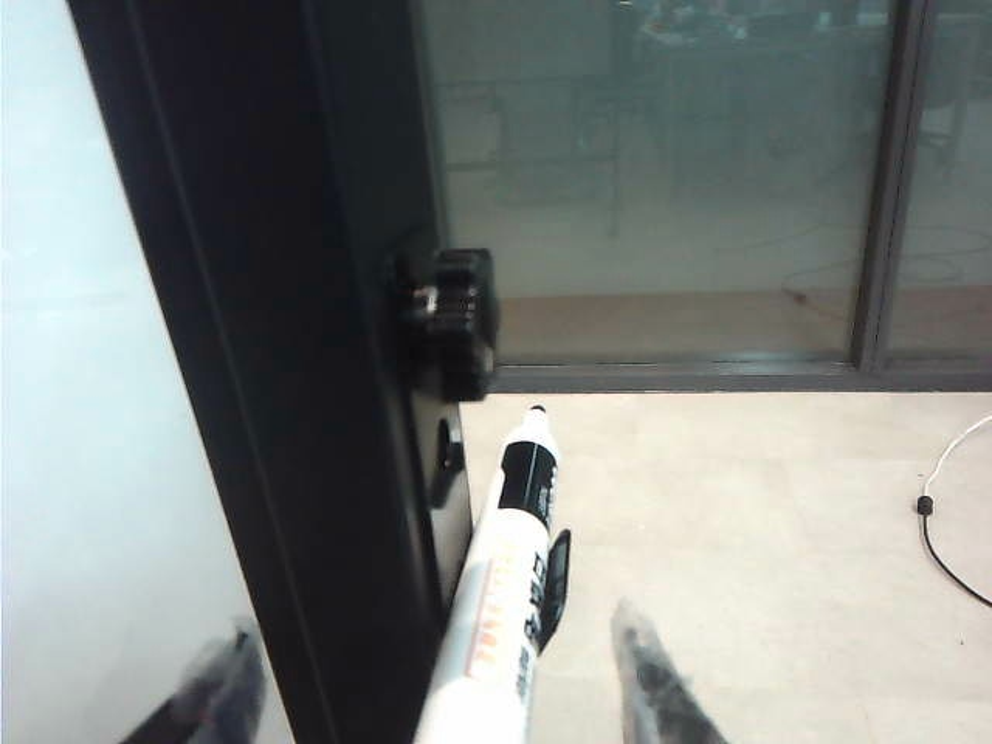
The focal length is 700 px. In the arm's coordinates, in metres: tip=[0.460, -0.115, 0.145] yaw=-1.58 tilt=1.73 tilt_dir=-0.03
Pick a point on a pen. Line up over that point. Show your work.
Pen: at (504, 606)
Going straight down, the gripper lands at: (443, 679)
Error right in the image: about 0.008 m
Error up in the image: about 0.013 m
Image right, in the arm's axes = (cos(yaw), sin(yaw)) = (cos(-1.58), sin(-1.58)) = (-0.009, -1.000)
Image up, in the arm's axes = (-sin(yaw), cos(yaw)) = (1.000, -0.009)
Move = error right * image right + error up * image up = 0.008 * (-0.009, -1.000) + 0.013 * (1.000, -0.009) = (0.013, -0.008) m
Target = tip + move = (0.460, -0.115) + (0.013, -0.008) = (0.473, -0.123) m
Distance to move = sqrt(0.013^2 + (-0.008)^2) = 0.015 m
Lined up before moving (within 0.02 m)? 0.015 < 0.02, so yes
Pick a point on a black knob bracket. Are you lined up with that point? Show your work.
Black knob bracket: at (451, 318)
Going straight down, the gripper lands at: (443, 679)
Error right in the image: about 0.004 m
Error up in the image: about 0.016 m
Image right, in the arm's axes = (cos(yaw), sin(yaw)) = (cos(-1.58), sin(-1.58)) = (-0.009, -1.000)
Image up, in the arm's axes = (-sin(yaw), cos(yaw)) = (1.000, -0.009)
Move = error right * image right + error up * image up = 0.004 * (-0.009, -1.000) + 0.016 * (1.000, -0.009) = (0.016, -0.004) m
Target = tip + move = (0.460, -0.115) + (0.016, -0.004) = (0.476, -0.119) m
Distance to move = sqrt(0.016^2 + (-0.004)^2) = 0.016 m
Lined up (within 0.02 m)? 0.016 < 0.02, so yes
